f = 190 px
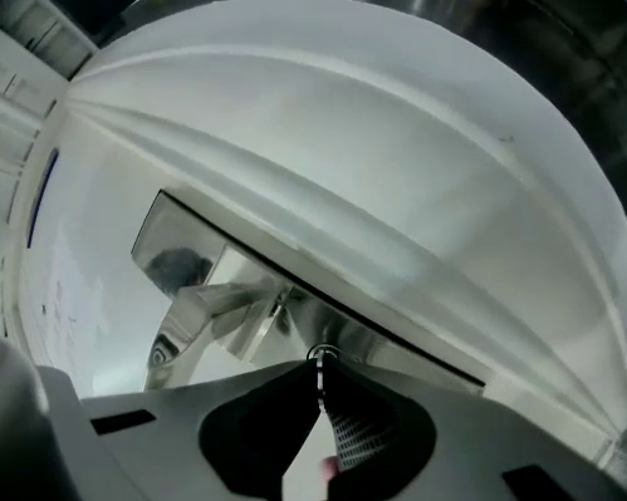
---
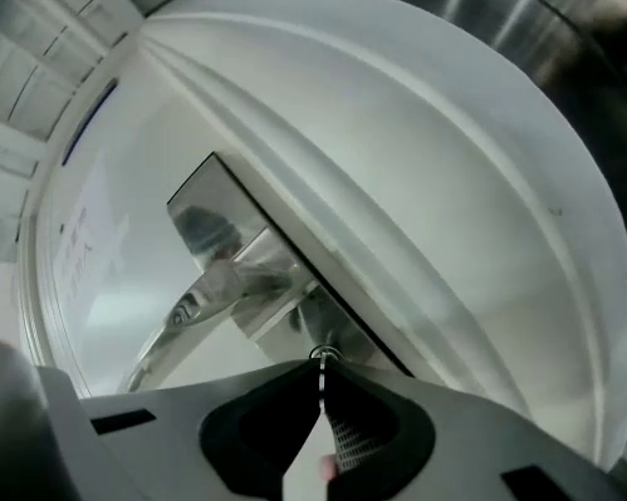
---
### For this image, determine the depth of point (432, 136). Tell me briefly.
That's 0.082 metres.

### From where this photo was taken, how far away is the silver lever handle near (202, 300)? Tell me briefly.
Close to 0.072 metres.

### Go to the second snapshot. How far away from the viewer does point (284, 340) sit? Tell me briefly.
Looks like 0.122 metres.

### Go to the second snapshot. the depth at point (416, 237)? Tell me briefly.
0.089 metres.

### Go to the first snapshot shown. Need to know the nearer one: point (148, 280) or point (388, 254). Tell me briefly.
Point (388, 254).

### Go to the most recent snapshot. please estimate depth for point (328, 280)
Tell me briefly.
0.125 metres from the camera.

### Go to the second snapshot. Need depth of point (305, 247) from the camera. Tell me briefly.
Depth: 0.132 metres.

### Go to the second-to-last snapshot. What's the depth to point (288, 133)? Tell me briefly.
Approximately 0.095 metres.

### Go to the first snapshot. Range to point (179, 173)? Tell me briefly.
Somewhere near 0.124 metres.

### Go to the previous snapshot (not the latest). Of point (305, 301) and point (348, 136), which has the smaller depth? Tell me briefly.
The nearer one is point (348, 136).

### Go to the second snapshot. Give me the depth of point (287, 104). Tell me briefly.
Depth: 0.109 metres.

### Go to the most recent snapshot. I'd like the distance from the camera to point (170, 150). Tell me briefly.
Close to 0.172 metres.

